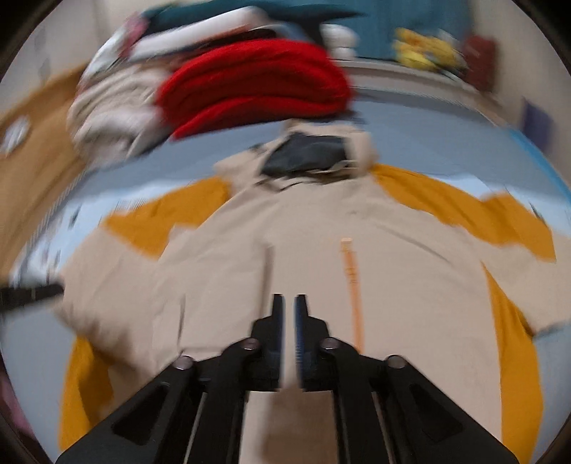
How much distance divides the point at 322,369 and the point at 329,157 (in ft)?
0.926

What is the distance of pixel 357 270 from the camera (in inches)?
8.47

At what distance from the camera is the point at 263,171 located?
30.5 cm

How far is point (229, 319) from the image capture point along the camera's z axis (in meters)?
0.192

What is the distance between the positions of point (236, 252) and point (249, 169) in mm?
132

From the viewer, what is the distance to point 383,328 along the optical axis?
0.561 ft

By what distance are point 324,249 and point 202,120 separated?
0.534 meters

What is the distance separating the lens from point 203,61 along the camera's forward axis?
0.385 metres

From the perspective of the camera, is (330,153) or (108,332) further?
(330,153)

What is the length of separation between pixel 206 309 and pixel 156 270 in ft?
0.309

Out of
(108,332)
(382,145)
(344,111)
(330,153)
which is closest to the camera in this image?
(108,332)

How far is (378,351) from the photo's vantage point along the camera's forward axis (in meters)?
0.158

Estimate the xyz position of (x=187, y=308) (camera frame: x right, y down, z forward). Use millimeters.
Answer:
(-101, 69, 204)

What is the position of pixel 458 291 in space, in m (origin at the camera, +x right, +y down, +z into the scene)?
(0.182, 0.053, 0.174)

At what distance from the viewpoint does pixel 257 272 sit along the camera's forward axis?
0.736 feet

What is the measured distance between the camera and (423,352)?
5.78 inches

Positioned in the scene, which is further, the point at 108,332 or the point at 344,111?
the point at 344,111

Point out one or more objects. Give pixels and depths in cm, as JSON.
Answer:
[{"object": "orange chest zip", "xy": [352, 281], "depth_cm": 20.8}]
